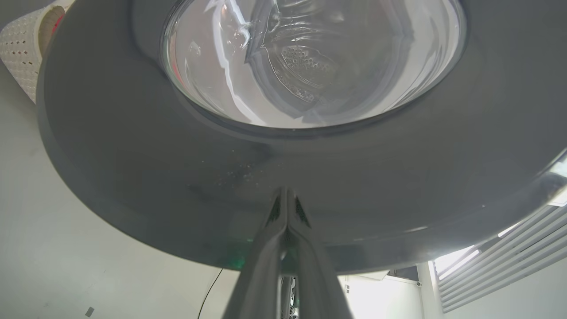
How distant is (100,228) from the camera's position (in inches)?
21.36
